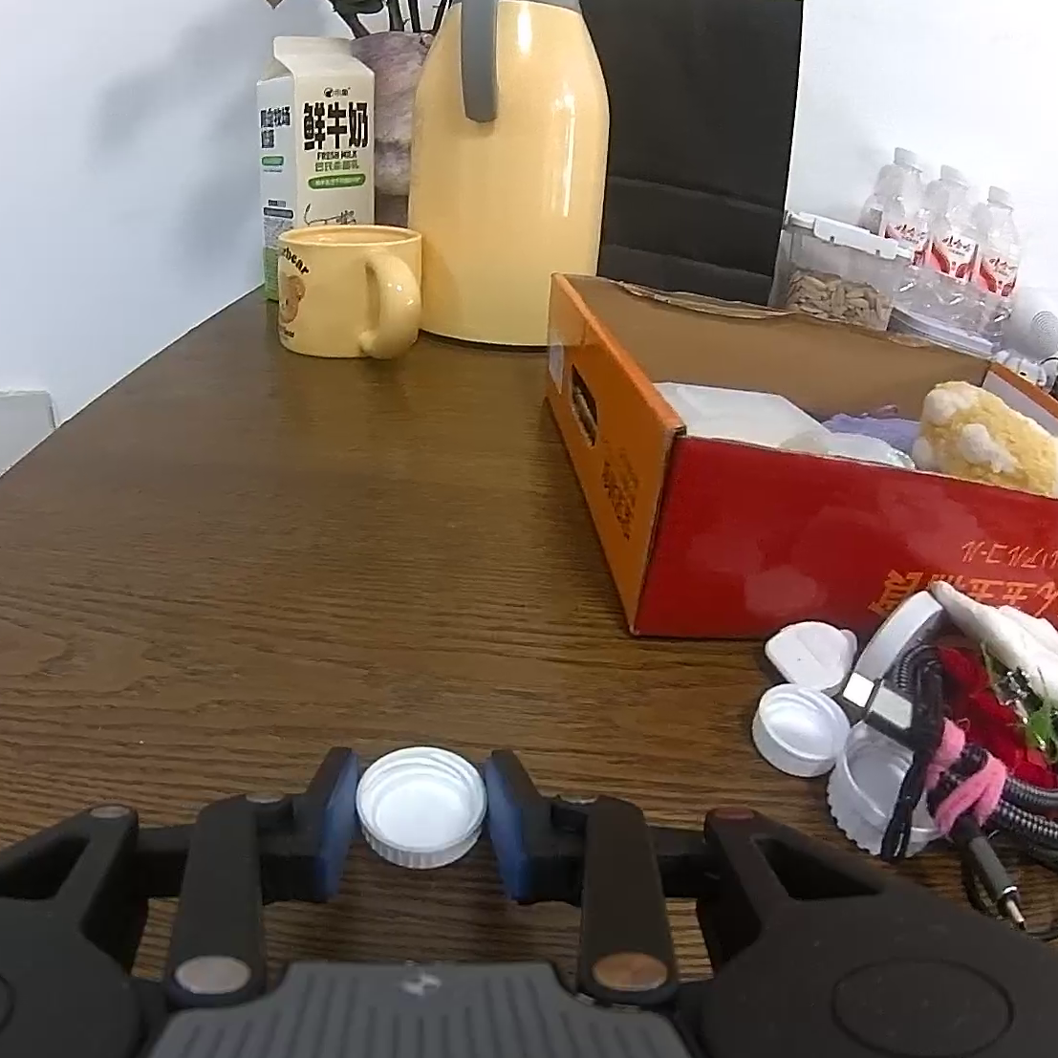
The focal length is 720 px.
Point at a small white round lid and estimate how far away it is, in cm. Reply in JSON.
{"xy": [421, 804], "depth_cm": 13.5}
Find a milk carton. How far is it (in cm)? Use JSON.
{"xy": [314, 88], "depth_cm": 43.6}
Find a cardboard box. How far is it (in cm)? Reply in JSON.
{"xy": [723, 541], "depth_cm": 19.7}
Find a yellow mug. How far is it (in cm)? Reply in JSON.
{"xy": [346, 277], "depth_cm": 40.1}
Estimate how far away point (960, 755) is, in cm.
13.4
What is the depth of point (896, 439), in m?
0.336
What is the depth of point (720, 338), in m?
0.374
